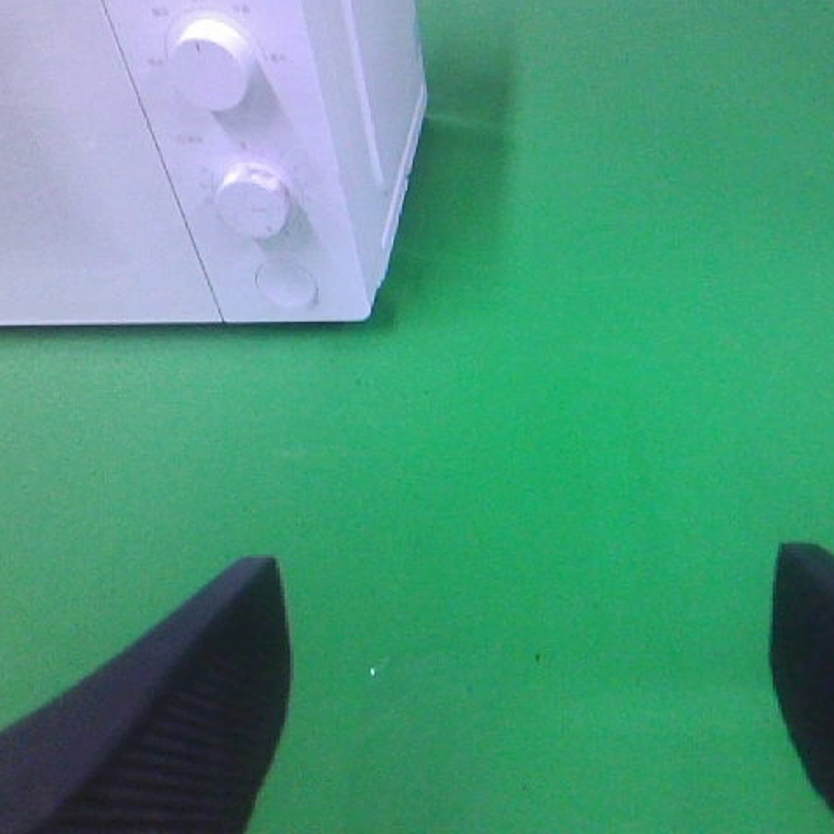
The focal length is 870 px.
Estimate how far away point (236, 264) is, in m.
0.51
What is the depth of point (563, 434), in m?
0.50
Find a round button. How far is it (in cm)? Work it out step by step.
Location: (212, 60)
Opposite edges: (182, 93), (242, 34)
Apparent size = √((242 − 182)² + (93 − 34)²) = 84 px
True size ≈ 4.0 cm
Distance from the camera = focal length × true size / apparent size = 870 × 4.0 / 84 = 41.4 cm
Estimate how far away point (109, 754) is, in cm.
7.9
